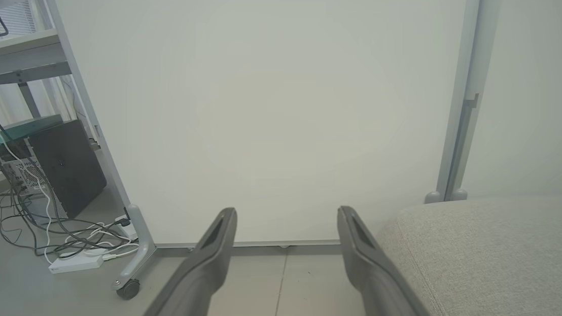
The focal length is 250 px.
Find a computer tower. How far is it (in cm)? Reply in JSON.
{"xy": [57, 147], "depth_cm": 131.0}
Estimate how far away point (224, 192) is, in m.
0.789
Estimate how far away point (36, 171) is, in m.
1.194
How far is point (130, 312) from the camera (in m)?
0.744
